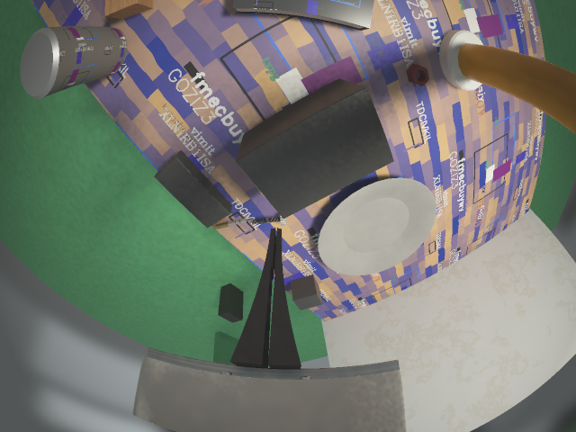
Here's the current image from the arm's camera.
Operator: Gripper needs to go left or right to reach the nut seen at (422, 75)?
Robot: right
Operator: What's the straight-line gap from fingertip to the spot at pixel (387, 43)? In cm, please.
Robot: 25.5 cm
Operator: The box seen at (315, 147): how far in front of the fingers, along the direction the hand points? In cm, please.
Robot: 8.4 cm
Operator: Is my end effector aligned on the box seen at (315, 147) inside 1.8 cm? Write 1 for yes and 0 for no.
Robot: 0
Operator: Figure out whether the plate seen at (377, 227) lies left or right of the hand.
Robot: right
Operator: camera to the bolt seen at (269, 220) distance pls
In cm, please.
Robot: 33.5 cm
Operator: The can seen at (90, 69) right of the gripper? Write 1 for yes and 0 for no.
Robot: 0
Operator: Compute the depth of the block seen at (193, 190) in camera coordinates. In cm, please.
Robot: 27.7 cm
